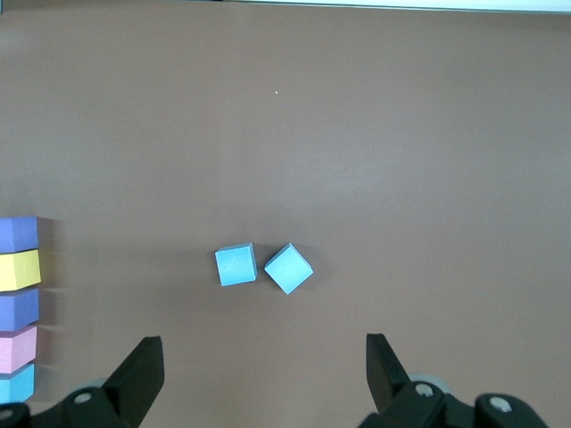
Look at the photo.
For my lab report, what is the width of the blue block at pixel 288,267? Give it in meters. 0.062
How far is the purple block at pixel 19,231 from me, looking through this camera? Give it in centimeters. 60.0
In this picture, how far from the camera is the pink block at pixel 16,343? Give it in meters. 0.596
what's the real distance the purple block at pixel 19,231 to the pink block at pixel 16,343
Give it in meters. 0.196
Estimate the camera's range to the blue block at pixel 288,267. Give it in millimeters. 599
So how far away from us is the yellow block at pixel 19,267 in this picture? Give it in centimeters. 59.9
